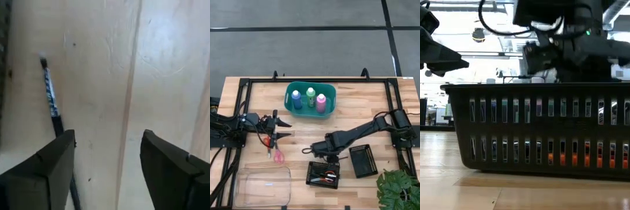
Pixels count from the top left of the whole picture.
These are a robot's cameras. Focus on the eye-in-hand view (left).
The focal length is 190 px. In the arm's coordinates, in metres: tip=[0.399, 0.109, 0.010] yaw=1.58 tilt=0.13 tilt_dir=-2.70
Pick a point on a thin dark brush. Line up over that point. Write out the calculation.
Thin dark brush: at (52, 101)
Spot straight below the gripper: (105, 126)
Error right in the picture ≈ -0.036 m
Error up in the picture ≈ 0.017 m
Picture right, in the arm's axes = (cos(yaw), sin(yaw)) = (cos(1.58), sin(1.58)) = (-0.009, 1.000)
Picture up, in the arm's axes = (-sin(yaw), cos(yaw)) = (-1.000, -0.009)
Move = error right · picture right + error up · picture up = -0.036 · (-0.009, 1.000) + 0.017 · (-1.000, -0.009) = (-0.017, -0.036) m
Target = tip + move = (0.399, 0.109) + (-0.017, -0.036) = (0.382, 0.073) m
Length of the move = √((-0.017)² + (-0.036)²) = 0.040 m
Lined up to begin with (within 0.02 m)? 0.040 ≥ 0.02, so no
